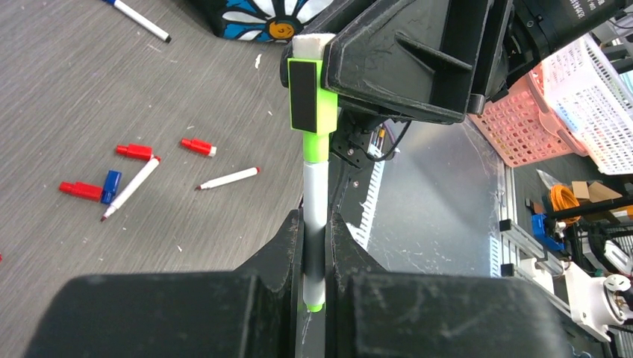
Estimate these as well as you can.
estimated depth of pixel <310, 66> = 95 mm
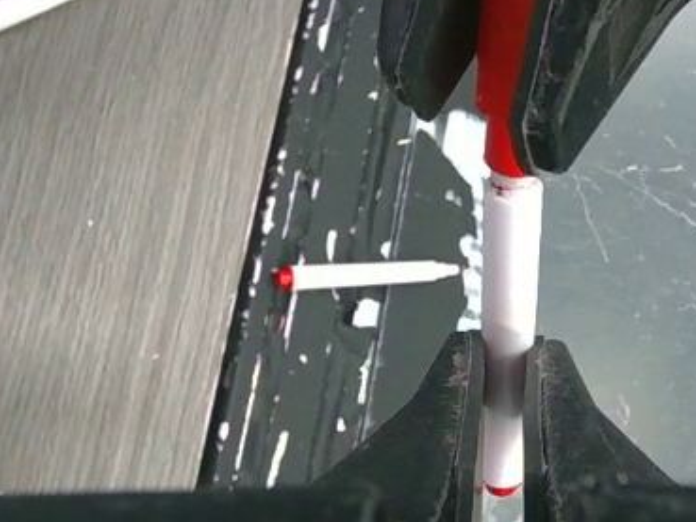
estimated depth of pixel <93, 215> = 312 mm
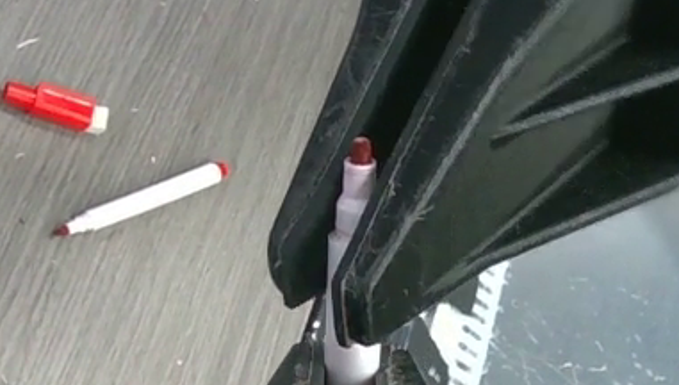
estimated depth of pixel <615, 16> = 132 mm
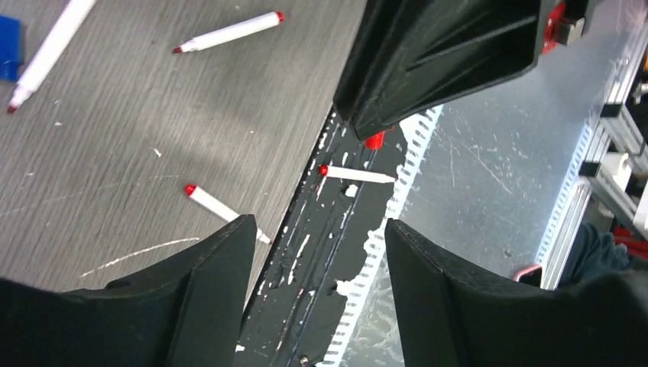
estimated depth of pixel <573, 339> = 43 mm
